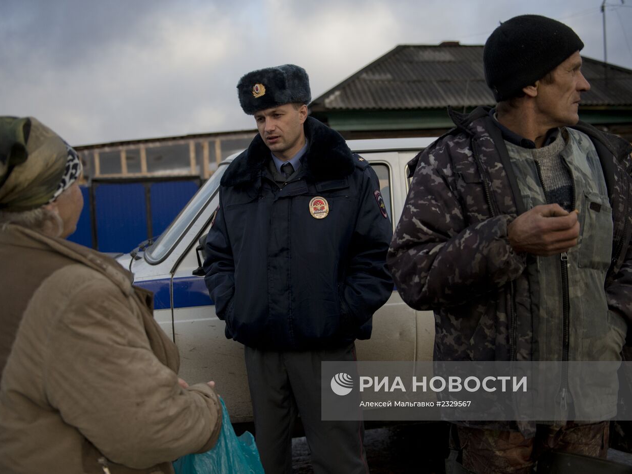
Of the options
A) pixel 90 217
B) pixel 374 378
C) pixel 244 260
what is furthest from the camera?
pixel 90 217

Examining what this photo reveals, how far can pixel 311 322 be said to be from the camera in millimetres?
2477

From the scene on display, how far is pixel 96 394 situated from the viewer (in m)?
1.31

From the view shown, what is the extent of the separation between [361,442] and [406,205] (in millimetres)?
1283

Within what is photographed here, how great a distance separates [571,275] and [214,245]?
1.64 meters

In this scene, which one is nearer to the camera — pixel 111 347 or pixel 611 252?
pixel 111 347

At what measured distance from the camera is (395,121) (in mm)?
13272

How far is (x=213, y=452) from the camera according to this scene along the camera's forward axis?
5.79ft

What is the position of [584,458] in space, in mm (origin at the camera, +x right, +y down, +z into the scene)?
(830, 686, 1730)

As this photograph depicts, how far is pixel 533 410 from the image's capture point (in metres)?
1.81

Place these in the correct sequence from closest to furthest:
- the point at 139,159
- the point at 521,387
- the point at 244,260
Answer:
1. the point at 521,387
2. the point at 244,260
3. the point at 139,159

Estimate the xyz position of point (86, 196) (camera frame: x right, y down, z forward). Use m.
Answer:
(-5.49, -0.97, 13.48)

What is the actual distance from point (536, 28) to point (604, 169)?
553 millimetres

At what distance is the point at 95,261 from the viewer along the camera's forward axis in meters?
1.41

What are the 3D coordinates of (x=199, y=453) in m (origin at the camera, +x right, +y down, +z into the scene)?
(-0.35, 0.64, 1.68)

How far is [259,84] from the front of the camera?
108 inches

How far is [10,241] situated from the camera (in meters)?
1.37

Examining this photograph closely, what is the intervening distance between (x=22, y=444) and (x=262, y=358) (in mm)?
1360

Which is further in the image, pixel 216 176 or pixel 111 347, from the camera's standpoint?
pixel 216 176

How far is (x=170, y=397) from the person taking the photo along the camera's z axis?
4.72 ft

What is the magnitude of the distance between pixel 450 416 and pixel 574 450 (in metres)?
0.42

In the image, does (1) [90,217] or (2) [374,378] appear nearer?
(2) [374,378]

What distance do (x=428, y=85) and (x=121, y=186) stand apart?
7.92 m
